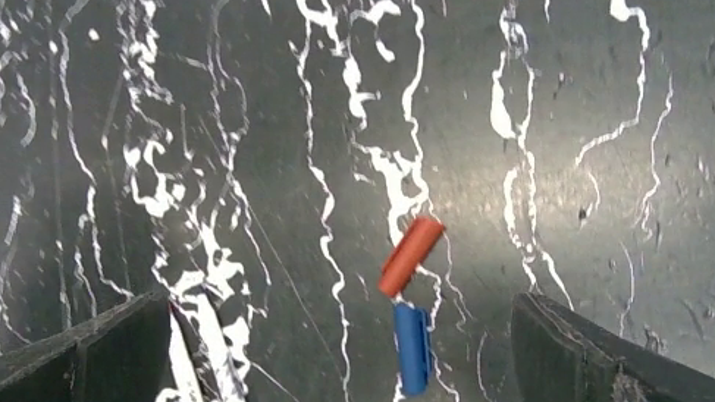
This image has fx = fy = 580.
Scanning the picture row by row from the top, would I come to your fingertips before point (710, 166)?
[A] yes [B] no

[B]

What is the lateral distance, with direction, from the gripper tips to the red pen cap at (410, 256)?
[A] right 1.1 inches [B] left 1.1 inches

[A]

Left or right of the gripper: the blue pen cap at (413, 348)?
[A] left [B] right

[B]

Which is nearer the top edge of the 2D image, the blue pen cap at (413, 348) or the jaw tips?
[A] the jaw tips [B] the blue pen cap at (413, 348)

[A]

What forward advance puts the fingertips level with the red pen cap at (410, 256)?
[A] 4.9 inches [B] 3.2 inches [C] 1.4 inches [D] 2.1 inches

[B]

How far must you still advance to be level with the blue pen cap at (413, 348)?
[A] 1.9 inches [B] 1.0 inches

[A]

